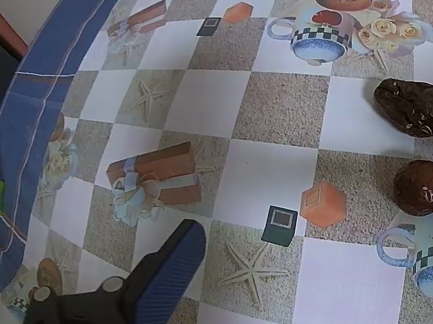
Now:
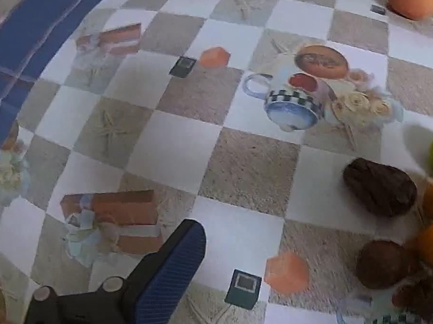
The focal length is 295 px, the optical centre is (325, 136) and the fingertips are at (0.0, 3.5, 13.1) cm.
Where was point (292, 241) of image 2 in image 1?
[327, 171]
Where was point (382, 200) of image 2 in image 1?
[418, 120]
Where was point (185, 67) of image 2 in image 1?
[211, 26]
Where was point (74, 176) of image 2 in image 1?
[118, 145]
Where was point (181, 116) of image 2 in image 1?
[212, 70]
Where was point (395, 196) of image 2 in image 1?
[431, 114]
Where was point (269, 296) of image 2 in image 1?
[305, 230]
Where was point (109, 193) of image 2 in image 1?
[150, 153]
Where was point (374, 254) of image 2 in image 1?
[412, 178]
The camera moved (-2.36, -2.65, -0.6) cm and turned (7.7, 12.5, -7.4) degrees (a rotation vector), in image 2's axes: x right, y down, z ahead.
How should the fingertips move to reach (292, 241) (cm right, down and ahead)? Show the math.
Same point in image 1: (327, 171)
Lens distortion: small
Corrected for the turn = (327, 171) rotated by (-7.7, -12.5, 7.4) degrees = (253, 209)
Disparity in x = 253 − 292 = -39 px
Pixels from centre = 253 − 325 = -72 px
Depth = (focal length × move right − pixels from centre × move ahead) ÷ disparity = (295 × (-2.36) − (-72) × (-0.6)) ÷ (-39) = (-696.2 − 43.2) ÷ (-39) = -739.4 ÷ (-39) = 19.0 cm
Right of the camera ≈ -2.2 cm
Down from the camera ≈ 7.1 cm
Offset = (right, down, depth) − fingertips = (-2.2, 7.1, 19.0) − (0.0, 3.5, 13.1) = (-2.2, 3.6, 5.9) cm
If I closed now, would that point be between the fingertips? no
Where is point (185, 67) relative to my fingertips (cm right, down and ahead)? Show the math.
Same point in image 1: (211, 26)
Lens distortion: too large to triangulate
Depth by eye ≈ 25.7 cm
Right of the camera ≈ -13.5 cm
Down from the camera ≈ -6.7 cm
Offset = (right, down, depth) − fingertips = (-13.5, -6.7, 25.7) − (0.0, 3.5, 13.1) = (-13.5, -10.2, 12.6) cm
If I closed now, would that point be between the fingertips? no
